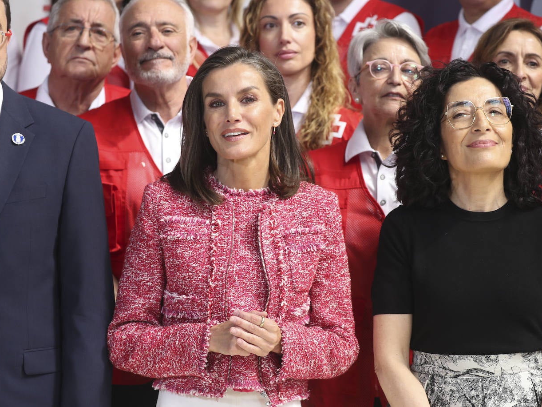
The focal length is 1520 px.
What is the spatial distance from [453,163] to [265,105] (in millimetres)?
634

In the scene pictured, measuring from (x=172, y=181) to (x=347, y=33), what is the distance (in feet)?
13.5

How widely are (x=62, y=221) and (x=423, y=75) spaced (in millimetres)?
1475

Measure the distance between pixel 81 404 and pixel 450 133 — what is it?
1479 mm

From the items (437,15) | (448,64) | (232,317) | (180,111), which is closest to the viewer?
(232,317)

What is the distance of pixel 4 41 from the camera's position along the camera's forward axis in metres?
4.50

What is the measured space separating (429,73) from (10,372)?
1810 mm

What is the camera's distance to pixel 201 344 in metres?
4.23

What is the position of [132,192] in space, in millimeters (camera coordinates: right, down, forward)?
(-542, -44, 5926)

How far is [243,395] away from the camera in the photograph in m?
4.39

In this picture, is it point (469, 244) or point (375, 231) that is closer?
point (469, 244)

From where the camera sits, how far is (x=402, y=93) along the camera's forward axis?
6043mm

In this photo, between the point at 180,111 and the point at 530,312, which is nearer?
the point at 530,312

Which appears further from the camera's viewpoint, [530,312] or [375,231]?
[375,231]

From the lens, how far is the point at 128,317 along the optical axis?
4418 millimetres

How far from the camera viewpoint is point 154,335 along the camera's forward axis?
435 centimetres

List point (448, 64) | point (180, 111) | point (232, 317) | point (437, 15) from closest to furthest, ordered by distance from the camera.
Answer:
point (232, 317) → point (448, 64) → point (180, 111) → point (437, 15)

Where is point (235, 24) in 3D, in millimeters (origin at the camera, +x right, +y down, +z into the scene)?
(-205, -1044, 8851)

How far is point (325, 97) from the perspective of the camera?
7129 millimetres

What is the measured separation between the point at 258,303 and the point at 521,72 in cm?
232

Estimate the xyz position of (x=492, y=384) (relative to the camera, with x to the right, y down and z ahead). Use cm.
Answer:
(64, 52, 438)

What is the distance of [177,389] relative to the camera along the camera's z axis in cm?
439

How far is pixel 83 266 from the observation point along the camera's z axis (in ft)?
14.3
